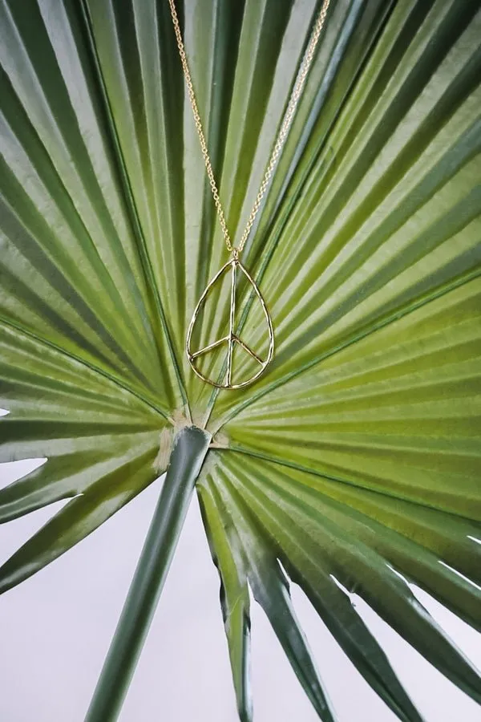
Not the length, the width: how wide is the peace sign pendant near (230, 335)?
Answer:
It's about 3.0 centimetres across.
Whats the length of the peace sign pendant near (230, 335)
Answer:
Best guess, 5.0 centimetres.
